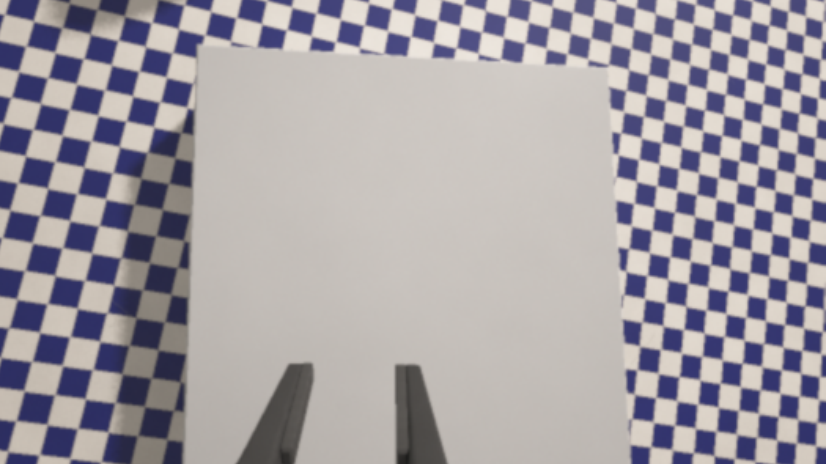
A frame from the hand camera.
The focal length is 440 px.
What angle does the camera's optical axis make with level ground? 78 degrees
